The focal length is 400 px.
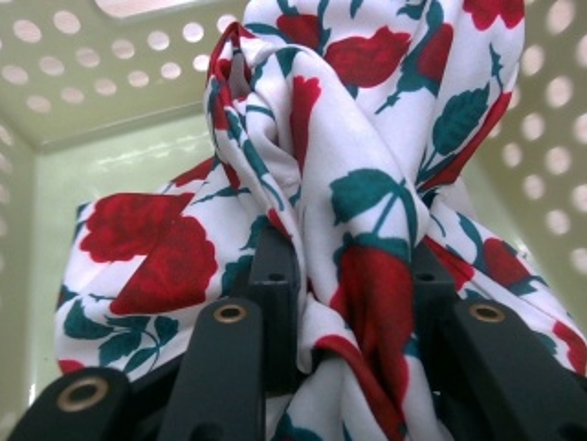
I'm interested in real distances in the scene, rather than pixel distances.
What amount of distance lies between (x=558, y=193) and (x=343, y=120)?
0.299 feet

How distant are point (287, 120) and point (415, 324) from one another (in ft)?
0.172

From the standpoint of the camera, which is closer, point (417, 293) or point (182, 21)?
point (417, 293)

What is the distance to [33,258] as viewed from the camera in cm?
16.4

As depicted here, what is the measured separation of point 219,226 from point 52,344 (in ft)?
0.314

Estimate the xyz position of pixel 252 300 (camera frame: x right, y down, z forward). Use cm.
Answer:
(-0.8, 1.5, 7.6)

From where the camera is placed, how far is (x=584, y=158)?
117mm

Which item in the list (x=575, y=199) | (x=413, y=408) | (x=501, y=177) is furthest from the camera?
(x=501, y=177)

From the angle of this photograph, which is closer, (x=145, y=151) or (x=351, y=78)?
(x=351, y=78)

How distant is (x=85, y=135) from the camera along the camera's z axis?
0.194 meters

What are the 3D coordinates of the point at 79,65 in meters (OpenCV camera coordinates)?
(-0.090, -0.065, 0.168)

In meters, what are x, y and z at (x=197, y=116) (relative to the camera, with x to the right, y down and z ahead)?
(-0.047, -0.051, 0.196)

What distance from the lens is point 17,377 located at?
0.448 ft

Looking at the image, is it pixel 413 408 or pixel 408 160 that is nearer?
pixel 413 408

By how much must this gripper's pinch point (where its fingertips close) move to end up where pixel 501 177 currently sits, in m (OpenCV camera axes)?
(0.070, -0.025, 0.041)

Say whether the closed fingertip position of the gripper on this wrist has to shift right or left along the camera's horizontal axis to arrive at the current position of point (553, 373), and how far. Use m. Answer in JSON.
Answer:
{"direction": "right", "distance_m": 0.025}

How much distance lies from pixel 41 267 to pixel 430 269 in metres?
0.155

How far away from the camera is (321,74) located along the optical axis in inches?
3.42

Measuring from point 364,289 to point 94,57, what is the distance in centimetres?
15.6

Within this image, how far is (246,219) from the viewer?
99 millimetres

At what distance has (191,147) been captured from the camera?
0.188m

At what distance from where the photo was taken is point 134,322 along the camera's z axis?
0.101 metres

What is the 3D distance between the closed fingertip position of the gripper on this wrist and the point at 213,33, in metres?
0.117

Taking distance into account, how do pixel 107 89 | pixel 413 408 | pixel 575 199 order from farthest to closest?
pixel 107 89, pixel 575 199, pixel 413 408

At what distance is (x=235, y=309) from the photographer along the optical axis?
7.2 cm

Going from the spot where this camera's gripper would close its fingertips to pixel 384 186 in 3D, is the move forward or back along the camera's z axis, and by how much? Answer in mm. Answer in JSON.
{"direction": "back", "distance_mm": 36}
